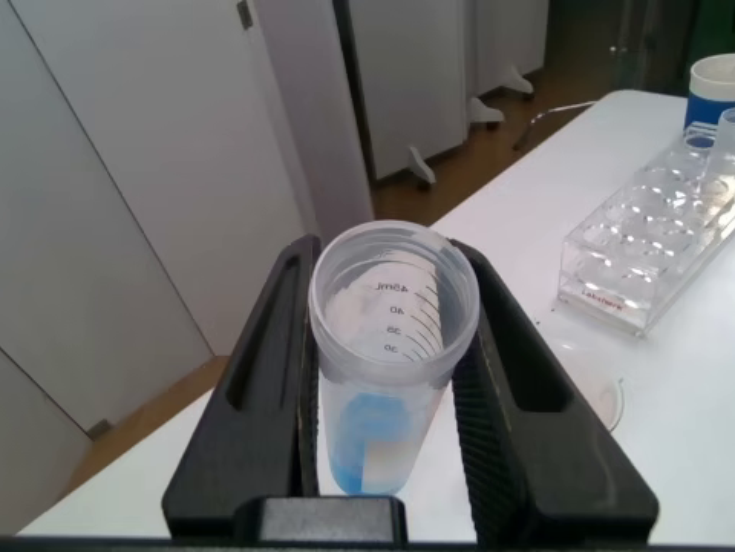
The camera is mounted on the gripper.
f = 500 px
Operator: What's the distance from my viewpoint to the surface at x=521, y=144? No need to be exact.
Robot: Maybe 2.02 m.
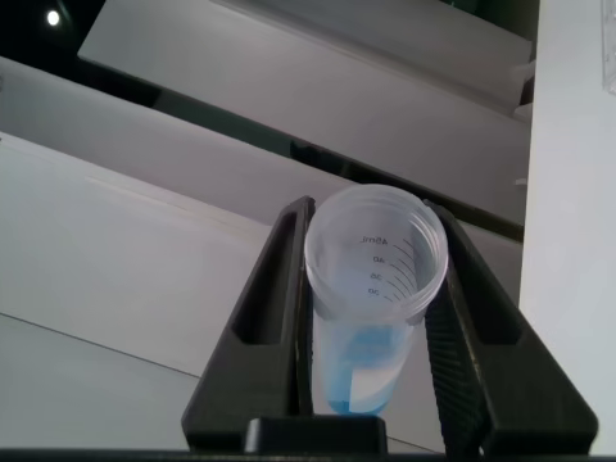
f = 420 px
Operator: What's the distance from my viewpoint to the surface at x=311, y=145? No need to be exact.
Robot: Maybe 1.59 m.
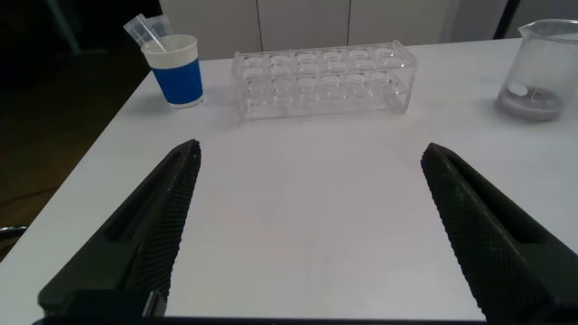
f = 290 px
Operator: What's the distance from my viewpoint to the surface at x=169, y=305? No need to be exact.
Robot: Maybe 0.23 m.
